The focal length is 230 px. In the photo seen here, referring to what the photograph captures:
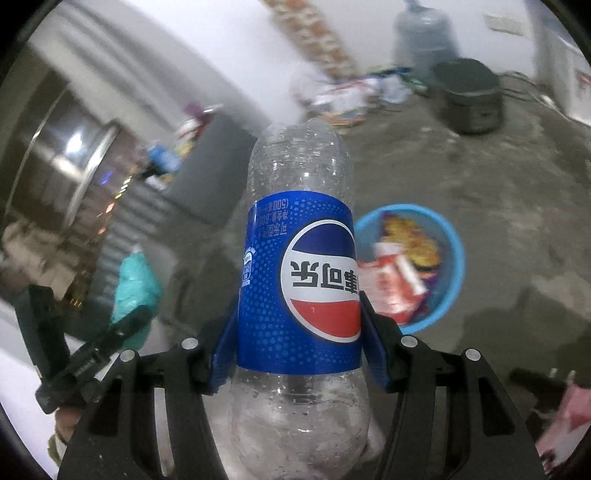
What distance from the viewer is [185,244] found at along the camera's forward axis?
1.470 metres

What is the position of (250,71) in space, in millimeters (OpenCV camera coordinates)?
(-262, -919, 948)

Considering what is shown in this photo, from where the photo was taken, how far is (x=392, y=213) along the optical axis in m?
0.433

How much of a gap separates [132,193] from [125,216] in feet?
0.835

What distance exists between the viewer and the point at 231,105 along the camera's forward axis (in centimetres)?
109.6

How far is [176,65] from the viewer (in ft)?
2.810

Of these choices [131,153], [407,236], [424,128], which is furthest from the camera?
[131,153]

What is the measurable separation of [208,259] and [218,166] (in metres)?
0.505

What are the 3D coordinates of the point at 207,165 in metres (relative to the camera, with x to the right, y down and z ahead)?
(-0.471, -0.389, 1.047)

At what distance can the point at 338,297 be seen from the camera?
3.57 inches

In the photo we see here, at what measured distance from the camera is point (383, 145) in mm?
787

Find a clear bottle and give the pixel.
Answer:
(299,295)

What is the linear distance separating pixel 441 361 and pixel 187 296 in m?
1.318

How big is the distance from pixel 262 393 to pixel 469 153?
0.831m

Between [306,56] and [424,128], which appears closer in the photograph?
[424,128]

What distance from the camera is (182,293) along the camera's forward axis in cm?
120.1

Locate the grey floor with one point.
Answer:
[499, 192]

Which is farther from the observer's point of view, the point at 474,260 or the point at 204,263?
the point at 204,263

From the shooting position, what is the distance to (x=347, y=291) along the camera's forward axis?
95 mm
